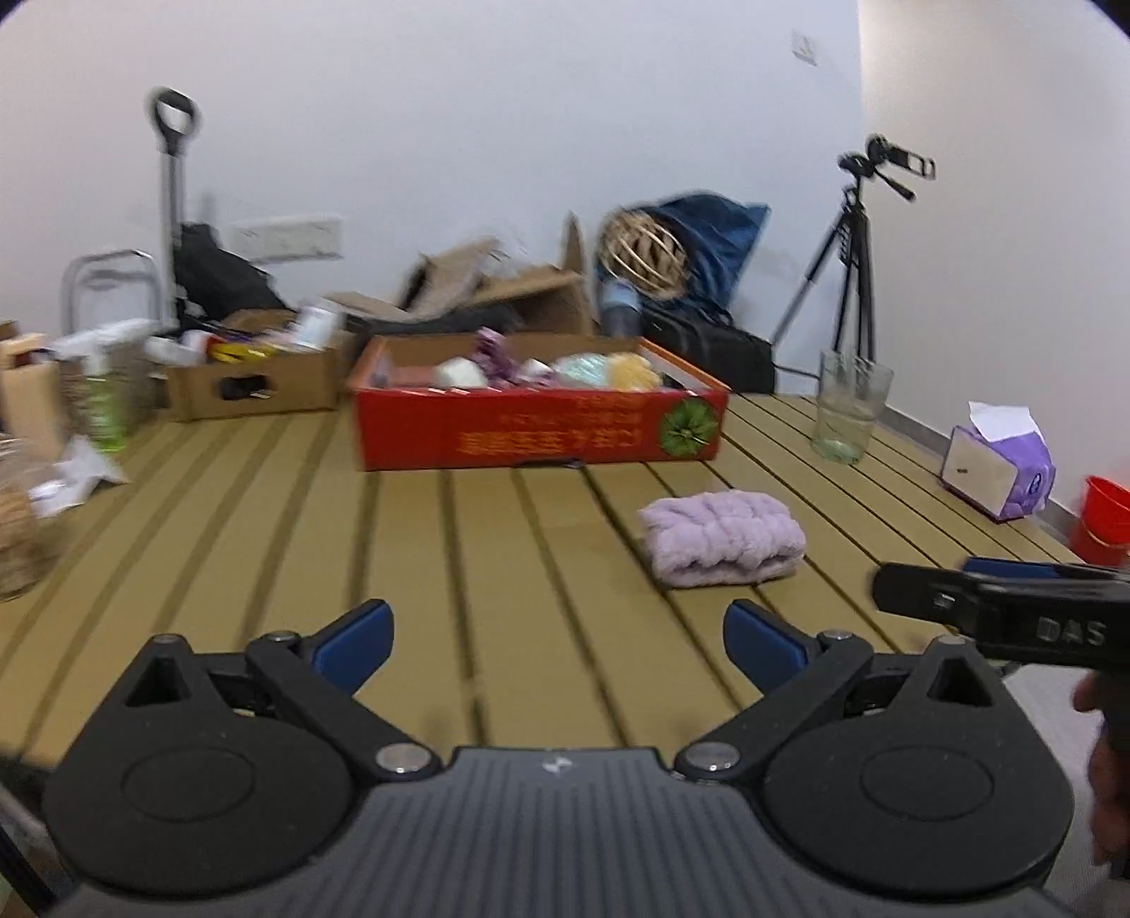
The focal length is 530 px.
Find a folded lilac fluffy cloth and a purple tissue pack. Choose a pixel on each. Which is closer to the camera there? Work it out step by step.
Folded lilac fluffy cloth: at (722, 539), depth ~ 29.1 cm
Purple tissue pack: at (1000, 463), depth ~ 39.3 cm
Comparison: 29.1 < 39.3
Closer to the camera: folded lilac fluffy cloth
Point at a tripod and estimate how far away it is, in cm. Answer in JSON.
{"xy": [848, 262], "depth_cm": 100.6}
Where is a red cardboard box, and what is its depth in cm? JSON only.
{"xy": [541, 431], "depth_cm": 43.6}
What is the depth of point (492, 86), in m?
0.929
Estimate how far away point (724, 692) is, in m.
0.233
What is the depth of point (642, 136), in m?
1.049
